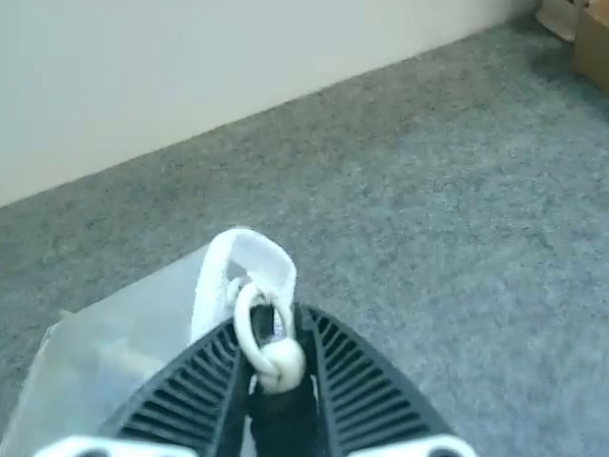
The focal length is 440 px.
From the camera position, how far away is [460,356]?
8.99 inches

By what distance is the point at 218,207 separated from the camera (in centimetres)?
34.7

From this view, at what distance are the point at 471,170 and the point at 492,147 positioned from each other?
2.8cm

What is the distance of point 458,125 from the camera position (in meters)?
0.348

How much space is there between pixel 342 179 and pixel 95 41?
215 millimetres

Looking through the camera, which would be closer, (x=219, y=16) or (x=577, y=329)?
(x=577, y=329)

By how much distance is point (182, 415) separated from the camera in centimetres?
8.5

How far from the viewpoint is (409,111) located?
373mm

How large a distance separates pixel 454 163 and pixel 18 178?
372 millimetres

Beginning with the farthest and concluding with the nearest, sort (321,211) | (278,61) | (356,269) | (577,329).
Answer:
(278,61) → (321,211) → (356,269) → (577,329)

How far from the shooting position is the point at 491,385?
0.705 feet

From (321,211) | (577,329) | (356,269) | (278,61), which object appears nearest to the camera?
(577,329)

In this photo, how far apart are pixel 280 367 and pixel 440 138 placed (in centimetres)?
27.6

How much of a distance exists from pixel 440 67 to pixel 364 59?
69 mm

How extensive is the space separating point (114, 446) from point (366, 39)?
0.395 m

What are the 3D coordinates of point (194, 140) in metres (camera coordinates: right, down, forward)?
(-0.102, -0.083, 0.417)

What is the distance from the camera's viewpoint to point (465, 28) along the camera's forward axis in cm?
42.0

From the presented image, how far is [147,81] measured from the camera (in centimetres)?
37.2

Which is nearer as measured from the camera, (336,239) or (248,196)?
(336,239)

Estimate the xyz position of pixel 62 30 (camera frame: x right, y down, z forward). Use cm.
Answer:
(-17.8, -14.5, 33.0)

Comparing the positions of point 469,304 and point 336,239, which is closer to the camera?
point 469,304

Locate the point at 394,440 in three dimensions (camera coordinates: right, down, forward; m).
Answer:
(0.017, 0.039, 0.082)

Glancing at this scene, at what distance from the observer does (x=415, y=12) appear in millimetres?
395
